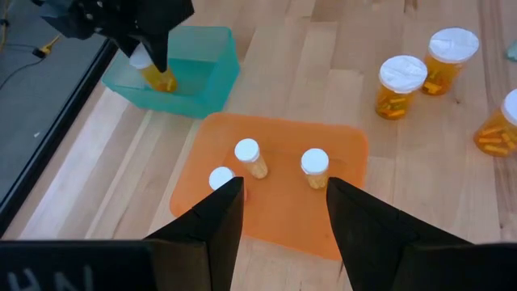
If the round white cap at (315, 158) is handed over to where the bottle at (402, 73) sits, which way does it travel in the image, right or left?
right
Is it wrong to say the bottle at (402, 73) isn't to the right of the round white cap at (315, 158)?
yes
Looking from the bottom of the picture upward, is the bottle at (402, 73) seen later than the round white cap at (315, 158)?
yes
